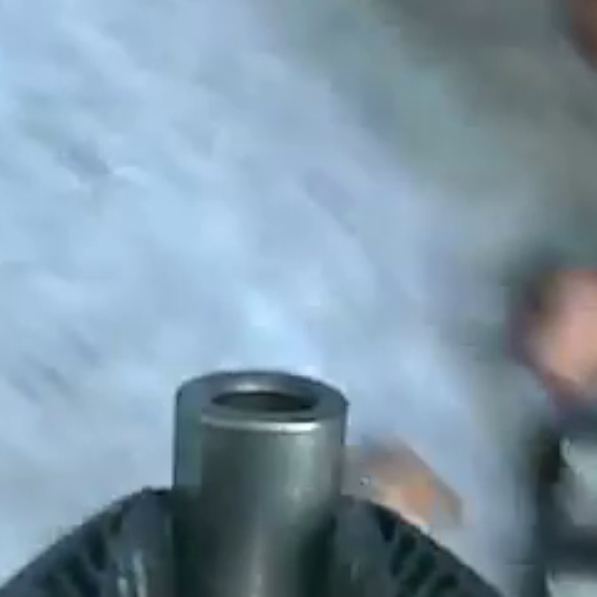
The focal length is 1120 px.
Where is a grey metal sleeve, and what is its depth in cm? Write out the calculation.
Location: (257, 436)
Edges: (176, 544), (327, 555)
Size in the image = √((327 - 176)² + (555 - 544)²) = 151 px
Actual size ≈ 1.6 cm
Distance = focal length · actual size / size in the image = 1120 · 1.6 / 151 = 11.9 cm
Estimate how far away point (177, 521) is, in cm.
11.6
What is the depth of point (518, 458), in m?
0.157
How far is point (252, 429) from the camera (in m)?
0.111
